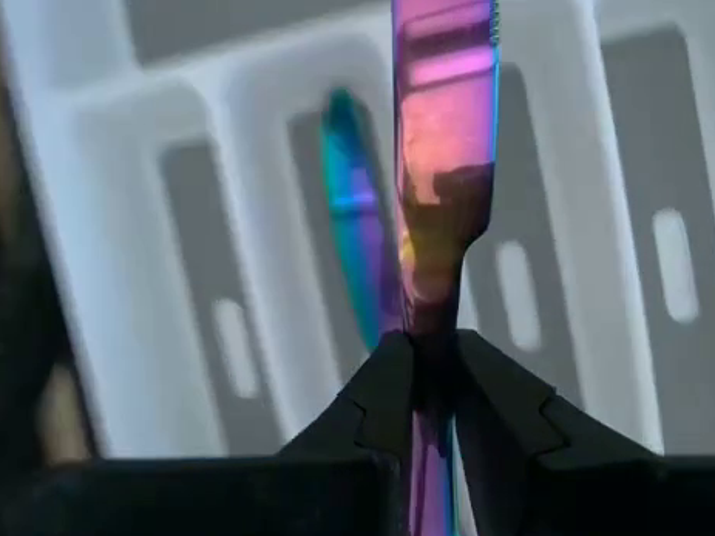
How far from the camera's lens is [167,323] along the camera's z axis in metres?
0.173

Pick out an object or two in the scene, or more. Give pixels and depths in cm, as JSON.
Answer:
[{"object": "rainbow knife", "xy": [436, 172], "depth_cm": 8.8}]

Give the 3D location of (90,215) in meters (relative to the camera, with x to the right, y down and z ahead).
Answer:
(-0.087, -0.017, 0.168)

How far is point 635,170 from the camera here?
0.607 ft

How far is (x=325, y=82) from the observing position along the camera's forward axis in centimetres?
16.7

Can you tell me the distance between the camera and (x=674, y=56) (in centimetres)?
18.1

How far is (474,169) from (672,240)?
0.140 metres

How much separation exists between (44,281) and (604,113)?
0.693ft

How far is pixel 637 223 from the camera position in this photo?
18.5 centimetres

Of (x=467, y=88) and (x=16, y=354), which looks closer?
(x=467, y=88)

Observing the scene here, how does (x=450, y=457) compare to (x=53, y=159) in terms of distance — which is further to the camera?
(x=53, y=159)

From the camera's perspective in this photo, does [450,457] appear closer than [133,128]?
Yes

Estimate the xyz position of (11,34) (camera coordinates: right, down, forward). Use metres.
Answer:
(-0.116, -0.078, 0.173)

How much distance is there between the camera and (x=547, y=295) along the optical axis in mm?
190

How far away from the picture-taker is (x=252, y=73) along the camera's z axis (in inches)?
6.52

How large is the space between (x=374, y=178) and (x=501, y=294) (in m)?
0.069

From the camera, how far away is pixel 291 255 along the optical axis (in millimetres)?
177

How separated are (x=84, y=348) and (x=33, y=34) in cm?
10.7
